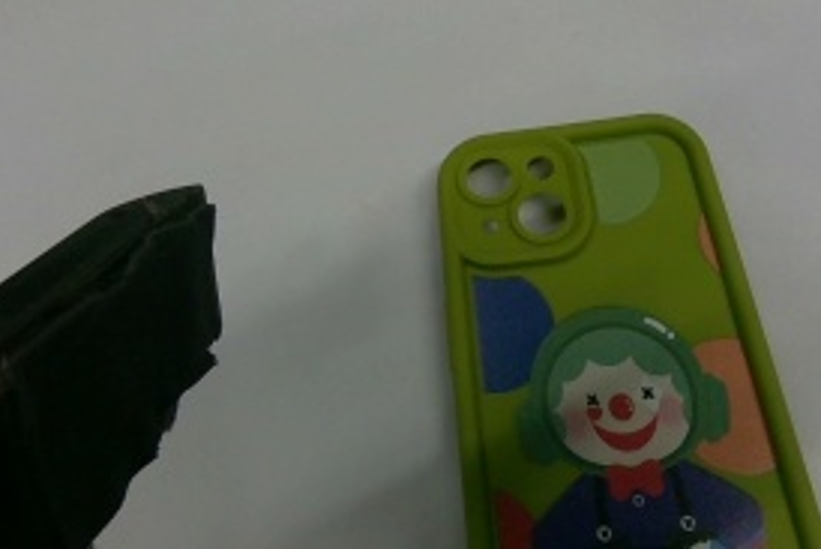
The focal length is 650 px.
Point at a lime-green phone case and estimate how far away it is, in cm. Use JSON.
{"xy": [627, 445], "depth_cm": 14.7}
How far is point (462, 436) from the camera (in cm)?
15.1
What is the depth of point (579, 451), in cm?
14.7
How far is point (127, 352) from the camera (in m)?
0.07
